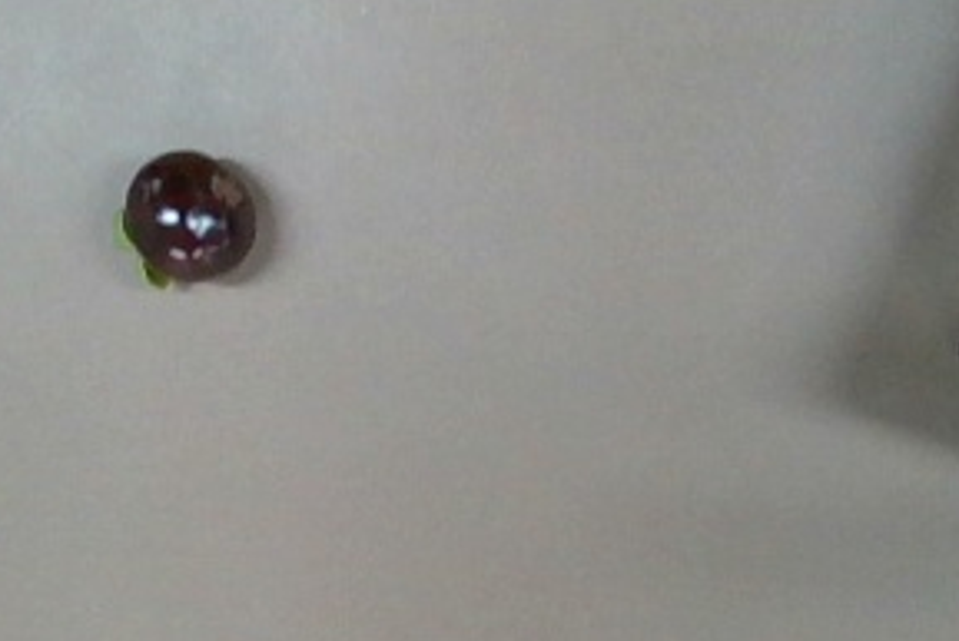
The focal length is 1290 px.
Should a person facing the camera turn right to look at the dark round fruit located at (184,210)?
Yes.
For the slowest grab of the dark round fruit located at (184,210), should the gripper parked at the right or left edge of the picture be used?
Right.
